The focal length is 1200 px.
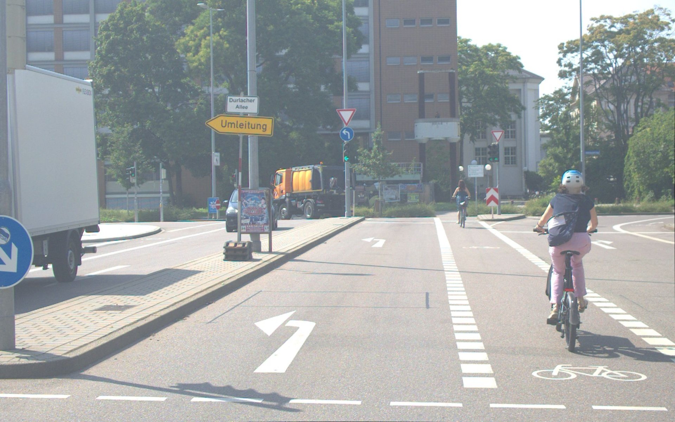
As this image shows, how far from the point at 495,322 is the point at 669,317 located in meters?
2.22

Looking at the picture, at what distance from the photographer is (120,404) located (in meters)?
8.31

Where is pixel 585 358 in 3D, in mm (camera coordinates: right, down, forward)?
(2194, 1322, 10579)

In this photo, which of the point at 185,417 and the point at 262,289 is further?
the point at 262,289

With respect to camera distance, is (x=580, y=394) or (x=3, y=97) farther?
(x=3, y=97)

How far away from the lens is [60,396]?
28.4 feet

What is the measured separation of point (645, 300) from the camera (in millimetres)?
16094

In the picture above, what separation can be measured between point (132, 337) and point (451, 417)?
4.21m

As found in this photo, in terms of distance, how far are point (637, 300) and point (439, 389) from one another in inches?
297

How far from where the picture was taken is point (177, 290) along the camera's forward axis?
15.7 metres

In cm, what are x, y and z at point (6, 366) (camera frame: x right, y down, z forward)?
(-258, 125, 945)

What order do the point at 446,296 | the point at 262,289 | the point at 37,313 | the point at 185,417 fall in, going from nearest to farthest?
the point at 185,417, the point at 37,313, the point at 446,296, the point at 262,289

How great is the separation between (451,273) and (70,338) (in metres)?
11.4

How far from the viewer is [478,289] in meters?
17.6

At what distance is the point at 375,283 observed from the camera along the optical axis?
60.8 feet

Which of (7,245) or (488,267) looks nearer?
(7,245)

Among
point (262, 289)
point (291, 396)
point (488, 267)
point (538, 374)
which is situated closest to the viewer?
point (291, 396)

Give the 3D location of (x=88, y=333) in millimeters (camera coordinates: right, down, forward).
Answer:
(-2270, 1160, 11091)

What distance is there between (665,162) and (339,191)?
2510cm

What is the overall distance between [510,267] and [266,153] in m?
5.42

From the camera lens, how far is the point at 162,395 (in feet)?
28.8

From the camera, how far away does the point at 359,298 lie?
16267 millimetres

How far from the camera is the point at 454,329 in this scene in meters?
12.6
